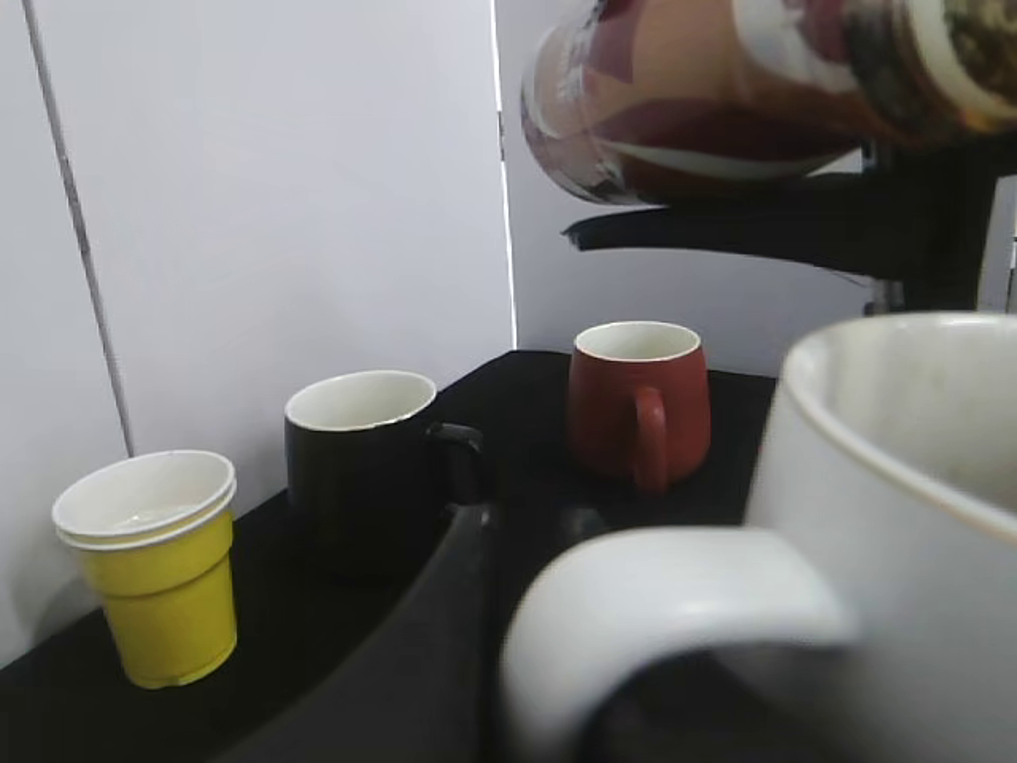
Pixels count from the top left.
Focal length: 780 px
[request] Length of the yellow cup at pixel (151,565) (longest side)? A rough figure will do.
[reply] 0.10 m
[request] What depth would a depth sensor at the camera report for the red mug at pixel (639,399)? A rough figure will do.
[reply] 0.47 m
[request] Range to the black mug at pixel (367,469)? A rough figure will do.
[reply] 0.40 m
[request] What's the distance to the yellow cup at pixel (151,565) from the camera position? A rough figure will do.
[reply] 0.32 m
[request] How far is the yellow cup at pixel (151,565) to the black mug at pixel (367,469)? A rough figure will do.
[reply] 0.11 m
